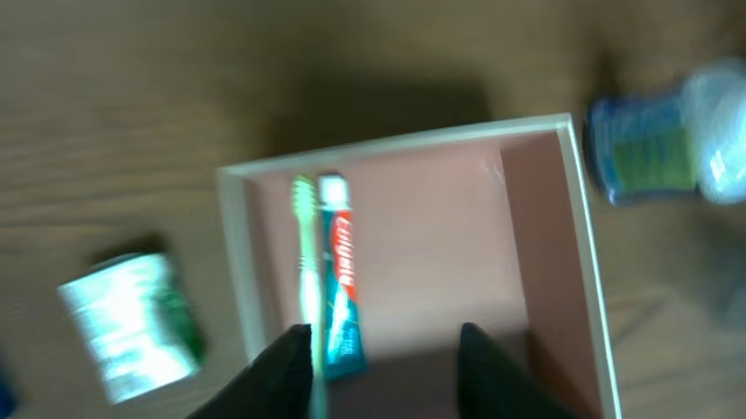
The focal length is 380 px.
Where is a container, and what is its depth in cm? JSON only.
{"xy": [474, 251], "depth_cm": 29.9}
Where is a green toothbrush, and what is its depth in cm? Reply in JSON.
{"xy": [304, 190], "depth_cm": 27.3}
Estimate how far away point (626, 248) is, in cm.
31.4
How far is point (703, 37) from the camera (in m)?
0.324
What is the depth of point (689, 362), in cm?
31.8
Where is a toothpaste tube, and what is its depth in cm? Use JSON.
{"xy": [343, 342], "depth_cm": 27.9}
